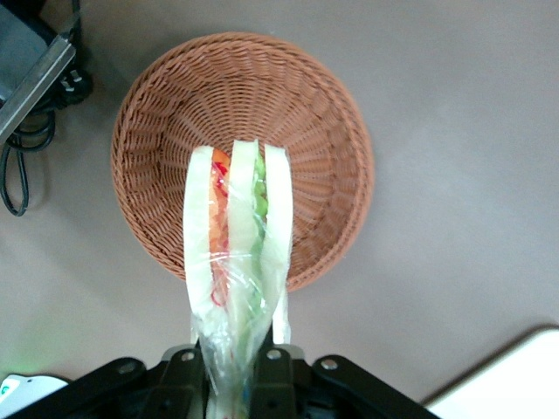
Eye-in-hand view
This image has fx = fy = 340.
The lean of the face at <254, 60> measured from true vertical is 33 deg.
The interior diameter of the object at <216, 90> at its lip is 26.6 centimeters.
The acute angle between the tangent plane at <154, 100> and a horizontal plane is 62 deg.
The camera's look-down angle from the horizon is 72 deg.
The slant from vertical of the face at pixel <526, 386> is 88 deg.
